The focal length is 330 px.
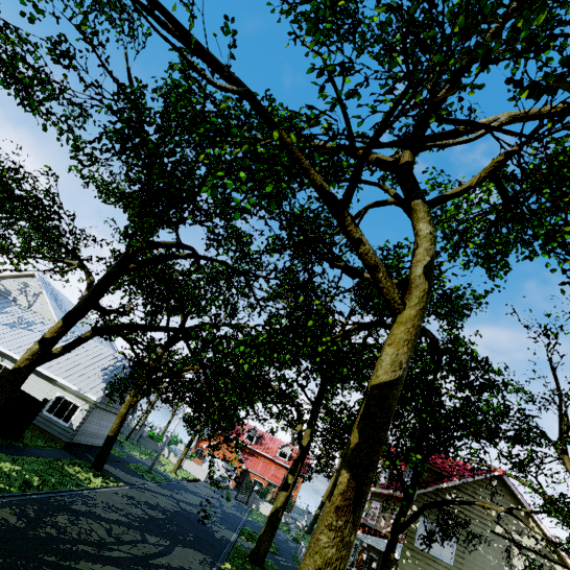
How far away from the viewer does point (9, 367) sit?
2134 centimetres

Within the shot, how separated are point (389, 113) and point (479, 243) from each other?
25.8 ft

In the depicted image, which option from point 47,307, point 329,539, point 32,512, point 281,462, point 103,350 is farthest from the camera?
point 281,462

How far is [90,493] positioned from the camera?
1448cm

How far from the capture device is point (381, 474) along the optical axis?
976 inches

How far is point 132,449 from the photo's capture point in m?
31.6

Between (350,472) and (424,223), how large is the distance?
237 inches

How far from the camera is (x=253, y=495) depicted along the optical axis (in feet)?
125

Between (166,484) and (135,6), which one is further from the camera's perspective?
(166,484)

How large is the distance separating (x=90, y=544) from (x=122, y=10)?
1927cm

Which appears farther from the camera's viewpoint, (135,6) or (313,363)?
(313,363)

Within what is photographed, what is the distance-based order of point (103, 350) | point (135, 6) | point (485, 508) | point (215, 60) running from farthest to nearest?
1. point (103, 350)
2. point (485, 508)
3. point (215, 60)
4. point (135, 6)

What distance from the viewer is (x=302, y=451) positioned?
19.8 metres

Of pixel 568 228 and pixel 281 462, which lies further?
pixel 281 462

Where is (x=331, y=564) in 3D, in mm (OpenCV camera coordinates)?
(686, 4155, 4749)

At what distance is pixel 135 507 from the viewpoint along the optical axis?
1563cm

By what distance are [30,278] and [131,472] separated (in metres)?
18.5

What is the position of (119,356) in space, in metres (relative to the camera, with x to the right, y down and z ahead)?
(-12.70, 5.53, 24.89)

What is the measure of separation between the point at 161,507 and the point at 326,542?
1749 cm

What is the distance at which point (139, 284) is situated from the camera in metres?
17.1

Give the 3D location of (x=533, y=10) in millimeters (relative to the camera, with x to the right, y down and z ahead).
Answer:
(3217, -3532, 4656)

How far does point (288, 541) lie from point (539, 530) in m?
18.9

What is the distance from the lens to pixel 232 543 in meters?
18.5
